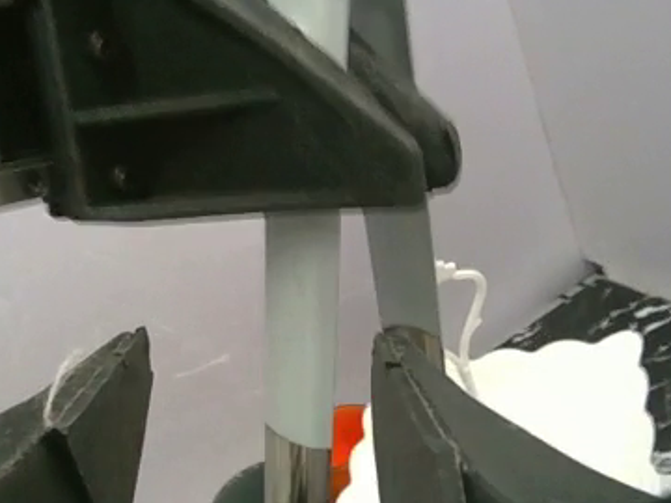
(1) depth of the surface at (x=442, y=45)
[A] 46.0 centimeters
[B] 86.0 centimeters
Solution: [B] 86.0 centimeters
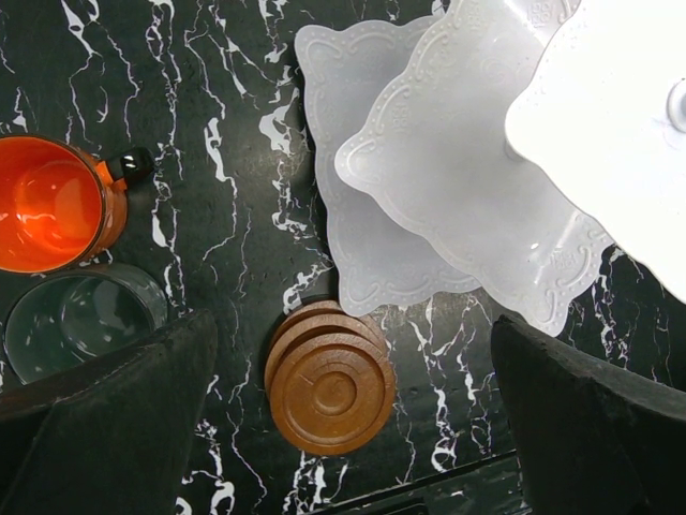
(2) depth of the surface at (x=284, y=430)
[A] 22.2 centimeters
[B] 39.0 centimeters
Solution: [B] 39.0 centimeters
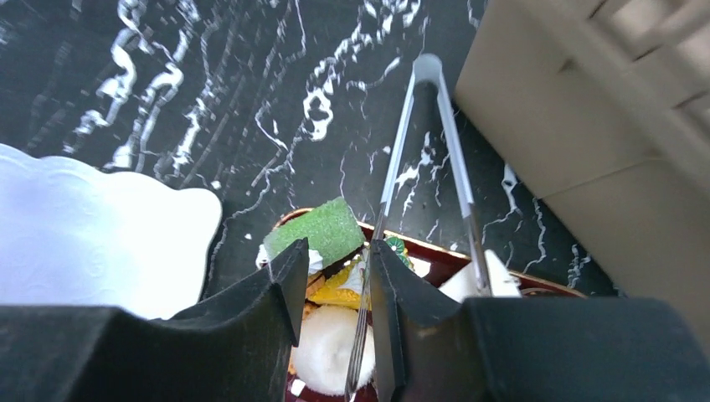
(3) depth of the surface at (x=584, y=248)
[A] 15.0 centimeters
[B] 45.8 centimeters
[C] 26.2 centimeters
[D] 79.9 centimeters
Solution: [C] 26.2 centimeters
